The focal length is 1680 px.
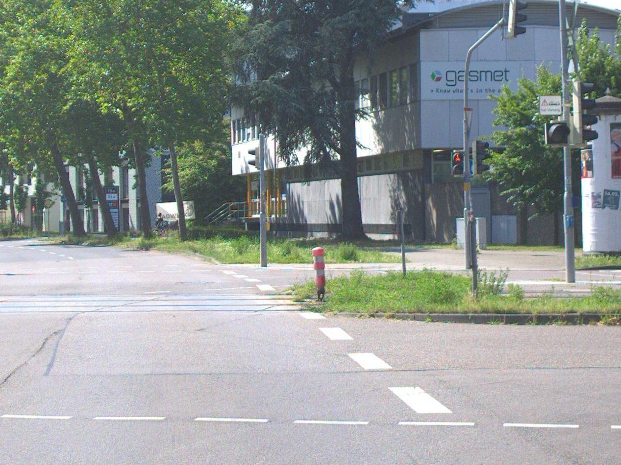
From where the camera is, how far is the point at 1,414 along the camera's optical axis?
1201 centimetres

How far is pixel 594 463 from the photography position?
383 inches

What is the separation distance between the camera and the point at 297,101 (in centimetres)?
6431

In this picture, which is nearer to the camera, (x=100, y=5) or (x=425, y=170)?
(x=100, y=5)

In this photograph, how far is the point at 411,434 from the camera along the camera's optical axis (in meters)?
11.0

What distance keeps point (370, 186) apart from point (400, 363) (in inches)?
2113

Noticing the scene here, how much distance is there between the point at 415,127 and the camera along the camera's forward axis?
6990 centimetres

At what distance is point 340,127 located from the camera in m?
65.3

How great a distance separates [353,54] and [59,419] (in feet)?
178

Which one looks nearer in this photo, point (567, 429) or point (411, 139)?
point (567, 429)

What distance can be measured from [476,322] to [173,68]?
142 feet

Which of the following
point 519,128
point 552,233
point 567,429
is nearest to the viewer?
point 567,429

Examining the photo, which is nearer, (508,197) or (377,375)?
(377,375)

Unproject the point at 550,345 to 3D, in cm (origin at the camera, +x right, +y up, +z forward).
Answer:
(243, -114, 1714)

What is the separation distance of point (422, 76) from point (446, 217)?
586 centimetres

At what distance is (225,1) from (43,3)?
14773mm

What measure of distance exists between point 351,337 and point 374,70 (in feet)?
190

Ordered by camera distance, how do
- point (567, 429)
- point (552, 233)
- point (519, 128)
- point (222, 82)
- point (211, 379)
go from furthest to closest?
point (222, 82) → point (519, 128) → point (552, 233) → point (211, 379) → point (567, 429)

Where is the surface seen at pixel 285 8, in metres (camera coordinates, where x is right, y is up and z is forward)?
(-1.02, 9.02, 67.89)

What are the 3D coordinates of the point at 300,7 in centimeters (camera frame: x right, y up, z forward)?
(-41, 882, 6608)

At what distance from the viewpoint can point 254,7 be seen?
62.2 meters

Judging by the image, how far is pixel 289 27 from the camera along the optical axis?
65.1 metres

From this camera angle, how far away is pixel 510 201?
209ft
